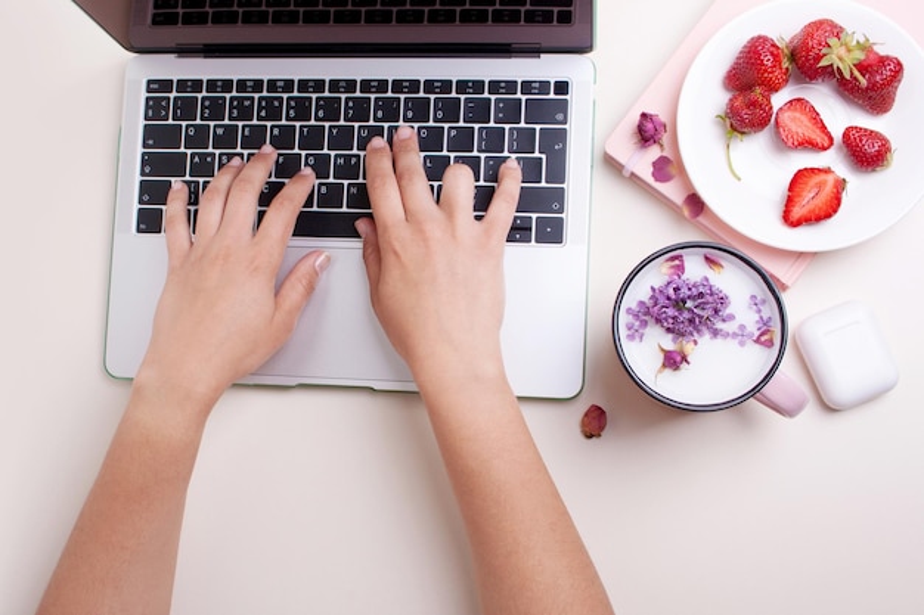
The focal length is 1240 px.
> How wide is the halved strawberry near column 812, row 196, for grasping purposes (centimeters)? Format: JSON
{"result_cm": 3.3}
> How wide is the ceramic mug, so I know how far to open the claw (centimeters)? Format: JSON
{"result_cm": 9.7}
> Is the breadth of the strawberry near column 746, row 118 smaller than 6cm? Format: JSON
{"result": true}
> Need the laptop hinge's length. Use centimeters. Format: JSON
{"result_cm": 22.2}
